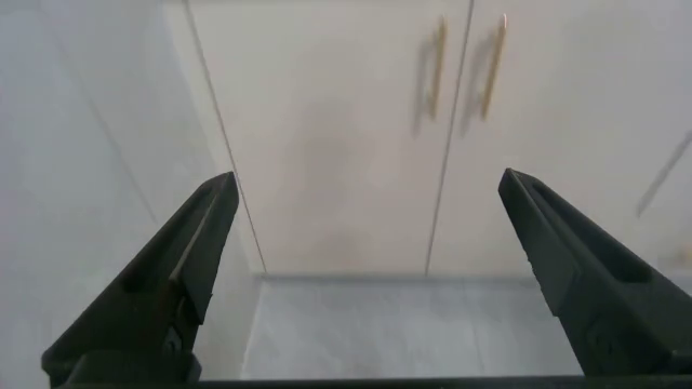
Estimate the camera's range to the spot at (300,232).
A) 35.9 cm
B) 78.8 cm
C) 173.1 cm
B

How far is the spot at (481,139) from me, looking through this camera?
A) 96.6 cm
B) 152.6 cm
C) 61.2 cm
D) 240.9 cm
C

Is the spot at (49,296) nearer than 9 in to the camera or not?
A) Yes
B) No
B

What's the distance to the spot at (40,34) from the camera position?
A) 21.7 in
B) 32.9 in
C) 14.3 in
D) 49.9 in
C

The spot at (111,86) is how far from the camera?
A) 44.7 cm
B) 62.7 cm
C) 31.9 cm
A

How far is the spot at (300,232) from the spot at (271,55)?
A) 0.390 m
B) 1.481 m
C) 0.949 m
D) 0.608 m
A

